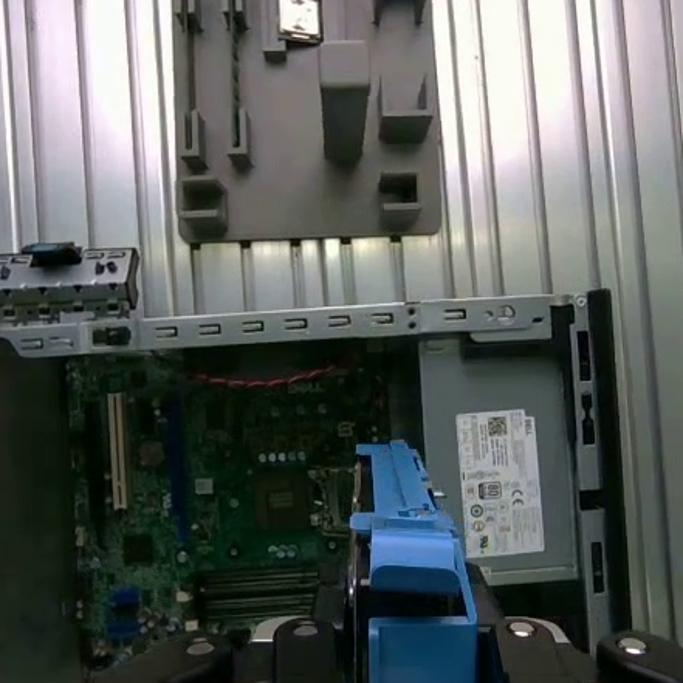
> width of the white sticker? Roughly is fine.
0.04 m
> The length of the white sticker is what? Roughly is fine.
0.08 m
